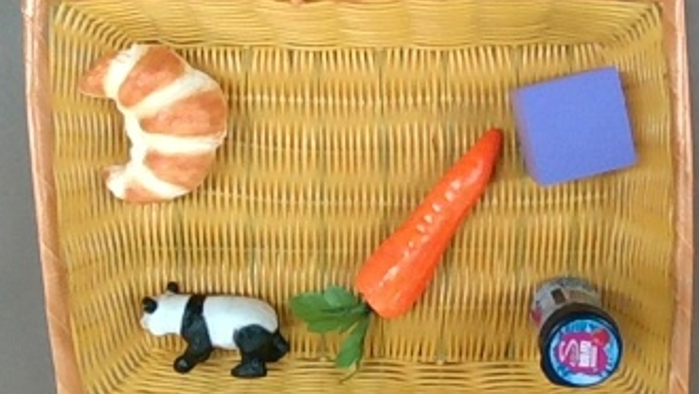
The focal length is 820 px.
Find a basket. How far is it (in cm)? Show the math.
Pixel: (359, 85)
Edge pixels: (37, 208), (689, 208)
Apparent size = 689 - 37 = 652 px
Real size ≈ 39.6 cm
Depth = focal length · real size / apparent size = 820 · 39.6 / 652 = 49.8 cm
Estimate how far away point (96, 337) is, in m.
0.528
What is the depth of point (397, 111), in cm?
55.0
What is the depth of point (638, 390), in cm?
53.1
